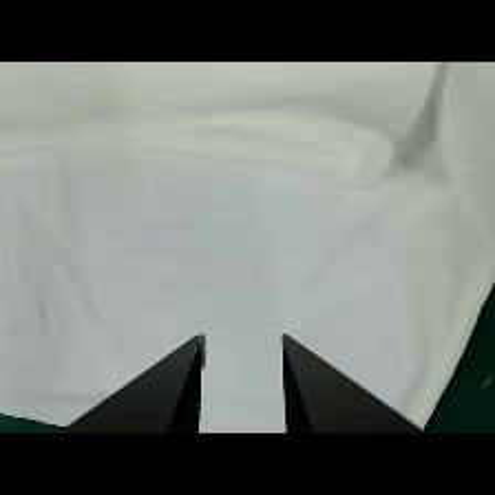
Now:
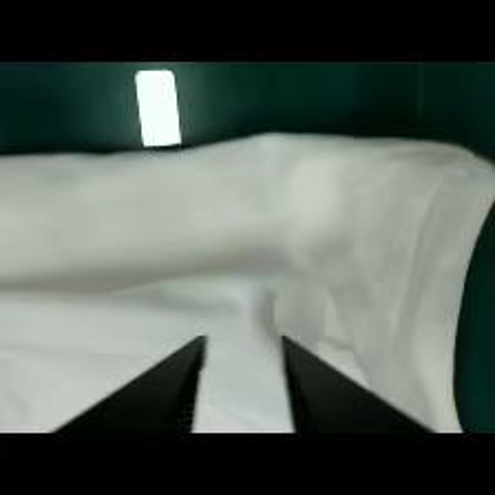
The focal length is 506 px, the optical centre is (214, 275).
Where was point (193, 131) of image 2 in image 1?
out of view
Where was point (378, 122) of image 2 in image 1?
out of view
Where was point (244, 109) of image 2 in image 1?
out of view
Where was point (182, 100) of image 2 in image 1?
out of view
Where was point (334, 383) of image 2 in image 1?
on the gripper
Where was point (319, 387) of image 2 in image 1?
on the gripper
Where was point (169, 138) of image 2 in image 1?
out of view
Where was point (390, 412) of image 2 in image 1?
on the gripper
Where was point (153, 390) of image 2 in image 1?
on the gripper
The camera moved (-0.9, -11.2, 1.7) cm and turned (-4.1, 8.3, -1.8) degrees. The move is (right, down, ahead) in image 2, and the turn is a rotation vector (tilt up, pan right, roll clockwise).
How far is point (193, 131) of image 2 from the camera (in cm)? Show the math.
Same point in image 1: out of view, so can't triangulate
Estimated depth ≈ 25.5 cm
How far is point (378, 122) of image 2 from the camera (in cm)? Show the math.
Same point in image 1: out of view, so can't triangulate
Estimated depth ≈ 23.6 cm
